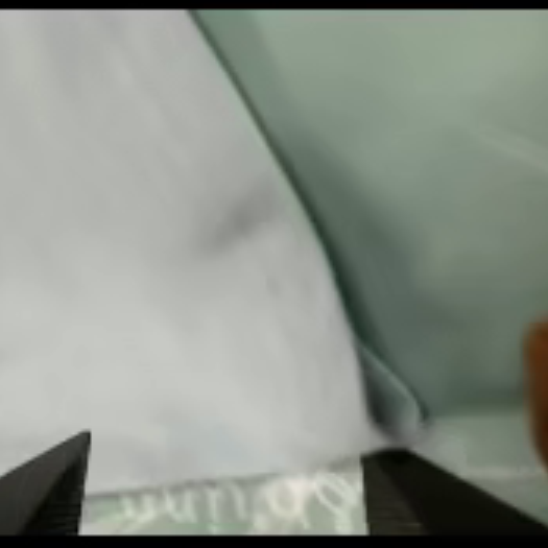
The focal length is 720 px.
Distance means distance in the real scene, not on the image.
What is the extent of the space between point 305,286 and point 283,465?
0.059 metres

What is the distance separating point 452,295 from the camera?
0.141 meters

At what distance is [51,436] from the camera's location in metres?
0.238

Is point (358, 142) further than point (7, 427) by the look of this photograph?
No

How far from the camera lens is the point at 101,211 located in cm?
17.4

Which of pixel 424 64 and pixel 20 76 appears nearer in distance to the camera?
pixel 424 64

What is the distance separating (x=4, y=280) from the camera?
0.674ft

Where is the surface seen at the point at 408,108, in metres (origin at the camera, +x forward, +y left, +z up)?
(0.127, -0.023, 0.028)

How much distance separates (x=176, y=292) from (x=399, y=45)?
8.1 centimetres

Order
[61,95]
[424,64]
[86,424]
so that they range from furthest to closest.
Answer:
[86,424] → [61,95] → [424,64]

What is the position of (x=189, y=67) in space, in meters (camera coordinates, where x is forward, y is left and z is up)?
(0.143, 0.017, 0.041)

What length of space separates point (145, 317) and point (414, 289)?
0.244 ft

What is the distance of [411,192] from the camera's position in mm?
135

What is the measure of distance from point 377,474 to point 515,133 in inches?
3.64

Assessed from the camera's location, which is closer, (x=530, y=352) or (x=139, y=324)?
(x=530, y=352)

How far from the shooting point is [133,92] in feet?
0.498

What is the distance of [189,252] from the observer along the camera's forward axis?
0.167 metres

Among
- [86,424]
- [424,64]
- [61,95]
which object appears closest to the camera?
[424,64]

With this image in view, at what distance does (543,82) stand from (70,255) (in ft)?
0.396

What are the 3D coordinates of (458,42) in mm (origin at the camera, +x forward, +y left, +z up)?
(119, -29, 37)

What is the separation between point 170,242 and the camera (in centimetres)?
16.8

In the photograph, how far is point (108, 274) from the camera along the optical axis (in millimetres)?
184

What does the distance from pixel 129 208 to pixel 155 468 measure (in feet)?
0.300
